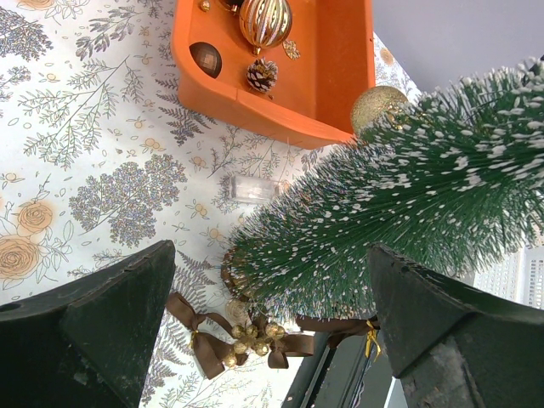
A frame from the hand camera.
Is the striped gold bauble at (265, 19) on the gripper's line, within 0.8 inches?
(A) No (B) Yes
(A) No

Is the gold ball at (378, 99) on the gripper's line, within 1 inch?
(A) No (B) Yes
(A) No

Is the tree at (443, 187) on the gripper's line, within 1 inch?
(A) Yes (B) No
(B) No

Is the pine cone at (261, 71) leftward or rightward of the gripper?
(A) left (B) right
(A) left

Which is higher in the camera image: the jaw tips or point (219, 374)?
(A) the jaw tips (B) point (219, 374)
(A) the jaw tips

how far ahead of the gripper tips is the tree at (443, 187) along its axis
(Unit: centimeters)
1.8 centimeters

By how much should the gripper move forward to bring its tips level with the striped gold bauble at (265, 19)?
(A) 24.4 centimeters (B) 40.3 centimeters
(B) 40.3 centimeters

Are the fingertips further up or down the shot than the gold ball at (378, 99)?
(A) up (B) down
(B) down

